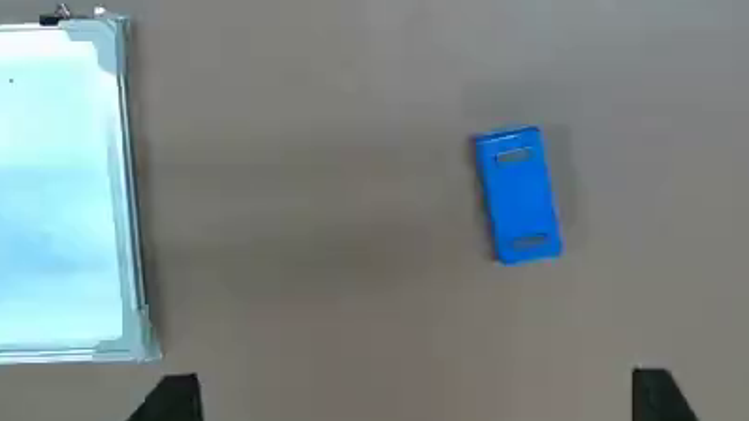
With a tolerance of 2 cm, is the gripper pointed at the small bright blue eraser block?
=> nope
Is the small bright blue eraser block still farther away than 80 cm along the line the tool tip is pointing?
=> nope
